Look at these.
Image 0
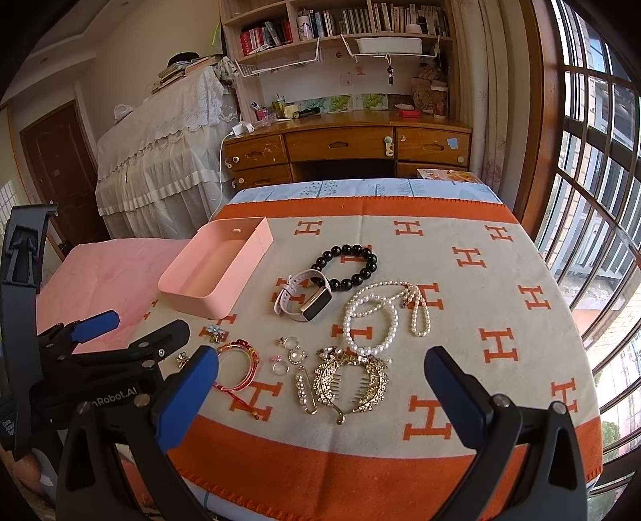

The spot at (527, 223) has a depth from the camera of 68.4 centimetres.
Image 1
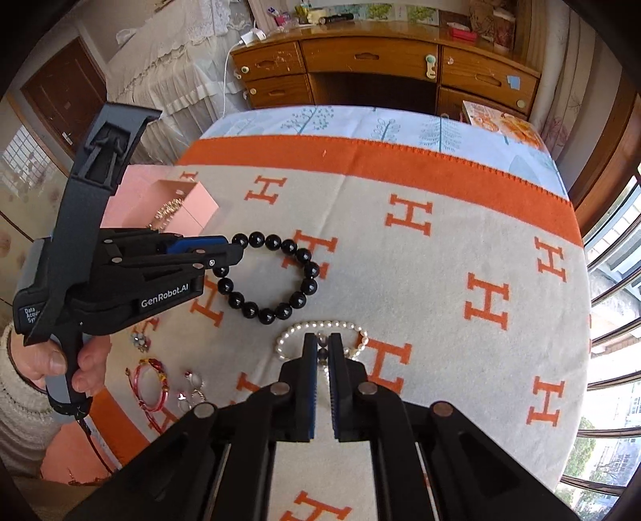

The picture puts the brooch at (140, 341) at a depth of 22.2 centimetres.
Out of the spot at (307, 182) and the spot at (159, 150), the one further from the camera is the spot at (159, 150).
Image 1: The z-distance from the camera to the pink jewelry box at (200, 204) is 26.3 centimetres.
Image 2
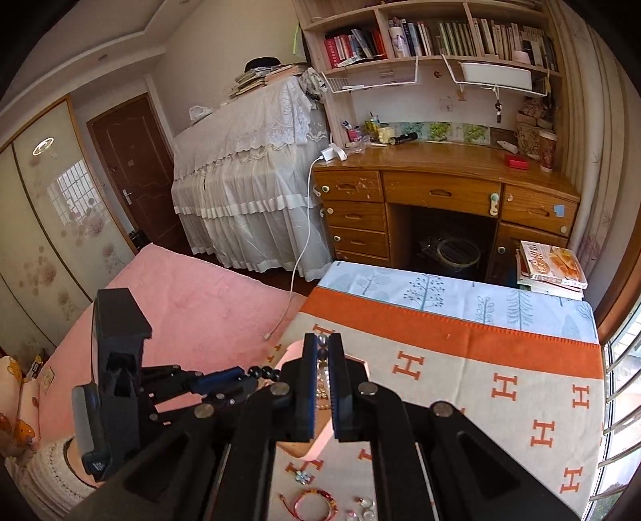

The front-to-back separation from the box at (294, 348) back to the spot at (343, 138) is 82.1 centimetres.
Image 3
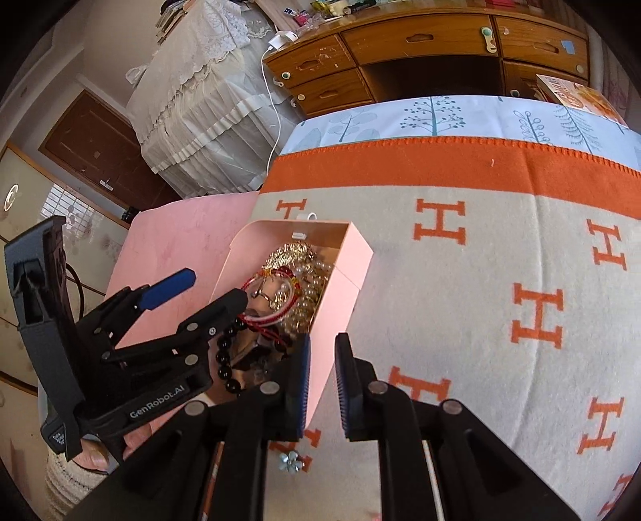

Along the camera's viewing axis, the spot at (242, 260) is 25.1 centimetres out.
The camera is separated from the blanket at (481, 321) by 14.6 centimetres.
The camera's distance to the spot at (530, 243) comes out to 14.1 centimetres.
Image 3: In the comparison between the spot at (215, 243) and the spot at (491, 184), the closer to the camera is the spot at (491, 184).
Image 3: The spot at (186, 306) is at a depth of 56.9 centimetres.
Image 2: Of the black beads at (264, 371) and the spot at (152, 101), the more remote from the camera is the spot at (152, 101).
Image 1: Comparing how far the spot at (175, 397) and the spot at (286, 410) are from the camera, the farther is the spot at (175, 397).
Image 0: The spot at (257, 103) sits 118.6 centimetres from the camera.
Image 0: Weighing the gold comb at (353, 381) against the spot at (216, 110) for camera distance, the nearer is the gold comb at (353, 381).
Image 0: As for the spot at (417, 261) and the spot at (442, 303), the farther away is the spot at (417, 261).
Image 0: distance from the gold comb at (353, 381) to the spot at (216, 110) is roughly 144.2 centimetres
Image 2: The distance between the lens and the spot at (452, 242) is 117.7 centimetres.
